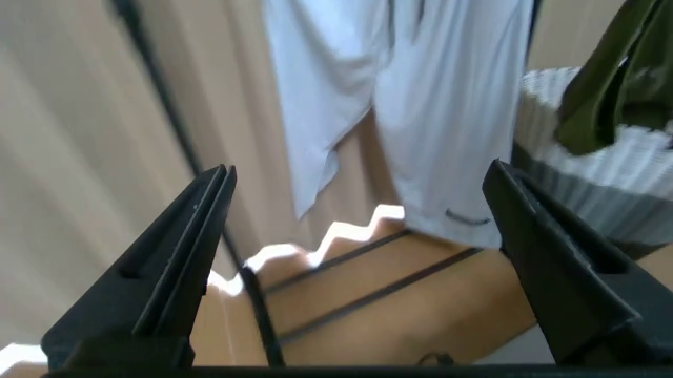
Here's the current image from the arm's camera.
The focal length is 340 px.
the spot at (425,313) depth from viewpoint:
92.7 centimetres
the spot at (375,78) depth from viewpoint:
64.5 centimetres
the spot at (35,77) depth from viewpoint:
57.8 centimetres
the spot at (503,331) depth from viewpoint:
86.6 centimetres
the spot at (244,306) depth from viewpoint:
100.2 centimetres
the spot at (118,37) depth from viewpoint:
58.3 centimetres
